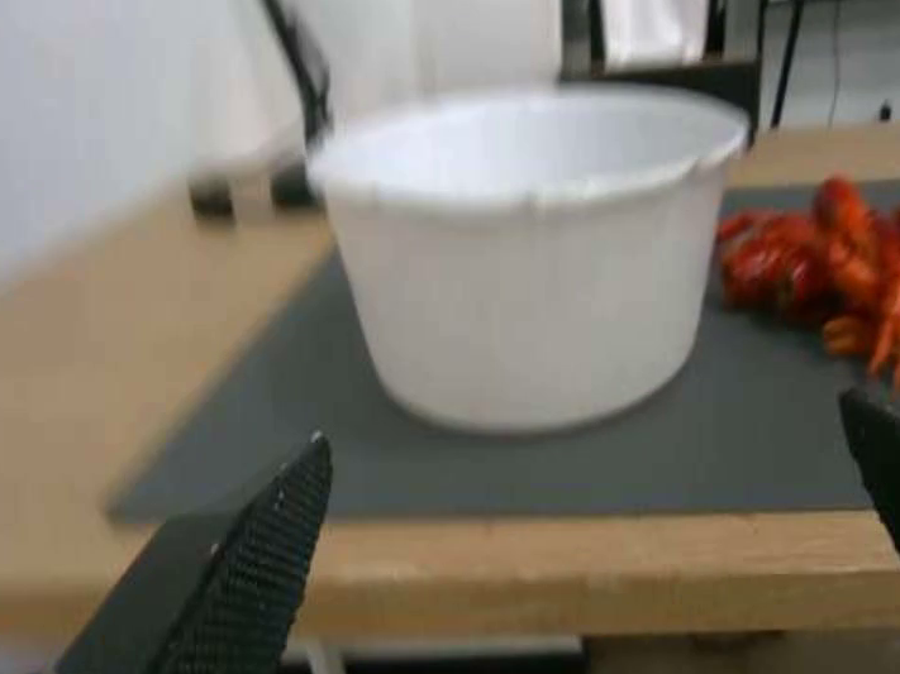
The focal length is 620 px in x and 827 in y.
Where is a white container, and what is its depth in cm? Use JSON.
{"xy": [524, 230], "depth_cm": 24.5}
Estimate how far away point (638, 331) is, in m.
0.279
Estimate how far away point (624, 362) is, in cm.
28.1
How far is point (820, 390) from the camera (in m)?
0.298
